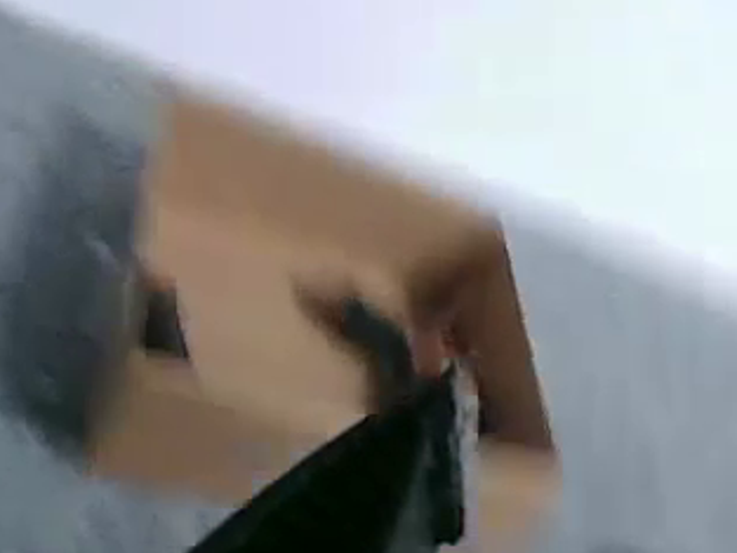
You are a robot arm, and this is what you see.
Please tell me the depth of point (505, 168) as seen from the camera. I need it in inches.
23.1in.
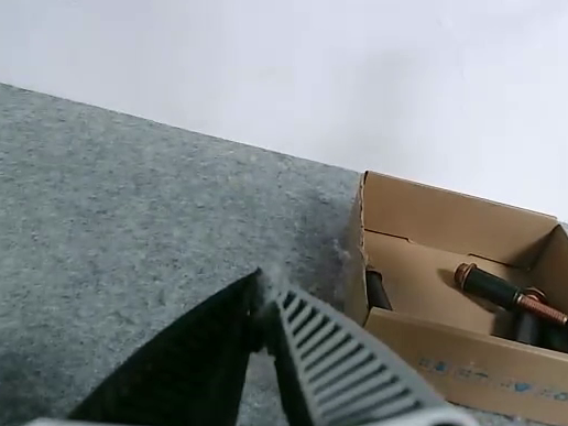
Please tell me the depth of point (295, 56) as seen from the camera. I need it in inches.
16.8in.
